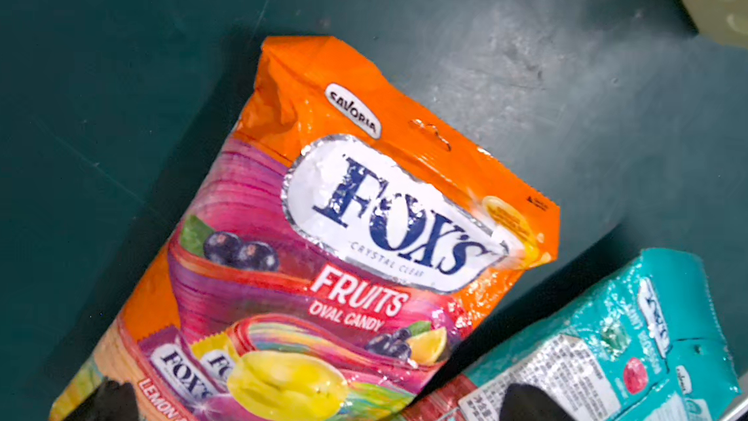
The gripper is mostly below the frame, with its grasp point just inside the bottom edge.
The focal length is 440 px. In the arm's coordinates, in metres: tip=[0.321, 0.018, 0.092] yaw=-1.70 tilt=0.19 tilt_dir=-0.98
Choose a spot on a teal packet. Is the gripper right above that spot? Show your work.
Teal packet: pixel (581, 392)
Where the gripper would land: (296, 266)
Gap right in the image: about 0.124 m
Gap up in the image: about -0.074 m
Image right, in the arm's axes = (cos(yaw), sin(yaw)) = (cos(-1.70), sin(-1.70)) = (-0.129, -0.992)
Image up, in the arm's axes = (-sin(yaw), cos(yaw)) = (0.992, -0.129)
Move = gap right * image right + gap up * image up = 0.124 * (-0.129, -0.992) + (-0.074) * (0.992, -0.129) = (-0.089, -0.113) m
Target = tip + move = (0.321, 0.018) + (-0.089, -0.113) = (0.232, -0.095) m
Distance to move = sqrt((-0.089)^2 + (-0.113)^2) = 0.144 m
Lined up (within 0.02 m)? 0.144 >= 0.02, so no
